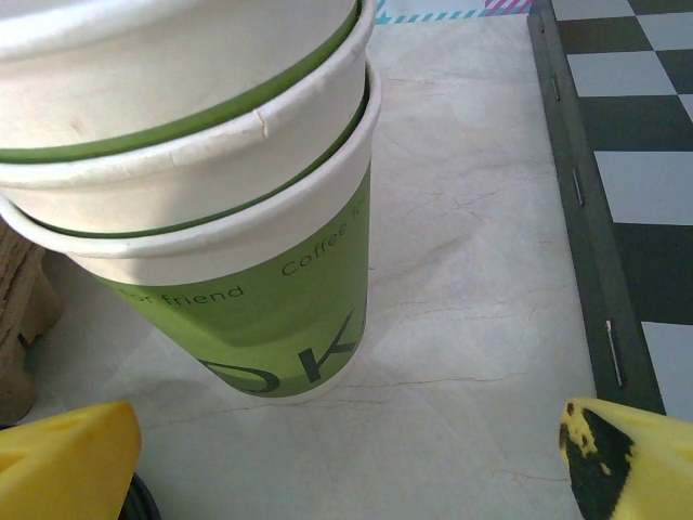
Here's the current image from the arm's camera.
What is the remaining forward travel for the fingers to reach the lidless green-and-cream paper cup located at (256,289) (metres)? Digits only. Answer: 0.012
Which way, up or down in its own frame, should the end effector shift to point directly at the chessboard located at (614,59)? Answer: up
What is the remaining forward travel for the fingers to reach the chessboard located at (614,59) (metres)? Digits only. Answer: 0.167
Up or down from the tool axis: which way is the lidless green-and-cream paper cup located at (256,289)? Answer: up
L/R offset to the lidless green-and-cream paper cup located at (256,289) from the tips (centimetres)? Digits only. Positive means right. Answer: -2.0
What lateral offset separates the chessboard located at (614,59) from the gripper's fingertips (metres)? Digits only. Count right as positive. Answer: +0.134
